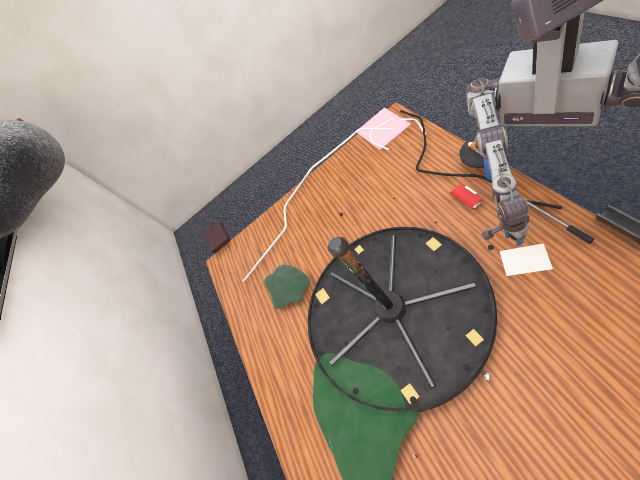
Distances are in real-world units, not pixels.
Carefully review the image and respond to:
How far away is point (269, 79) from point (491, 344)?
112.16 inches

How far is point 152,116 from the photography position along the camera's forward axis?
9.206 ft

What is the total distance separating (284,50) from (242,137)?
0.859 m

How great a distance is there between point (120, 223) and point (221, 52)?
162.2cm

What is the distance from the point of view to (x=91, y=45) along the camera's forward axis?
7.730 ft

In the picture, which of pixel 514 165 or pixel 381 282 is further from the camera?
pixel 514 165

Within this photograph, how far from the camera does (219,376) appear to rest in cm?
242.7

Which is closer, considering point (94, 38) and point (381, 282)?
point (381, 282)

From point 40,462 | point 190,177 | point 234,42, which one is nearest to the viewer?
point 40,462

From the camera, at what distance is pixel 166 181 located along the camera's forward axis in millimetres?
3200

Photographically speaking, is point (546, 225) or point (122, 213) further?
point (122, 213)

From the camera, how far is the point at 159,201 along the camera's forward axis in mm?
3290

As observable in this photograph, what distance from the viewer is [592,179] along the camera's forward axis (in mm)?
1939

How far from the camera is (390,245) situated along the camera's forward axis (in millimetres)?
1427

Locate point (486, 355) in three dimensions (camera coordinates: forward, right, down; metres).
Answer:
(1.079, 0.530, 0.368)

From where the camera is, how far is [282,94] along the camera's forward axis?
320.7 cm

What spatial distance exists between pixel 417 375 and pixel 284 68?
9.379ft

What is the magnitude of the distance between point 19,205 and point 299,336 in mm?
1462

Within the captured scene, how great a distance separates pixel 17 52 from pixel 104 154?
813mm

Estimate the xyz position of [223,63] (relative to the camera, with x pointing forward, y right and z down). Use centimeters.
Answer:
(281.1, -80.0, -146.4)

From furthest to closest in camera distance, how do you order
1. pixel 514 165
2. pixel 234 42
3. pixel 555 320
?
pixel 234 42, pixel 514 165, pixel 555 320

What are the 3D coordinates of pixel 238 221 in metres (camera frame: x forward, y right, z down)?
(3.180, -0.765, -0.174)

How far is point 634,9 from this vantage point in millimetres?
2283
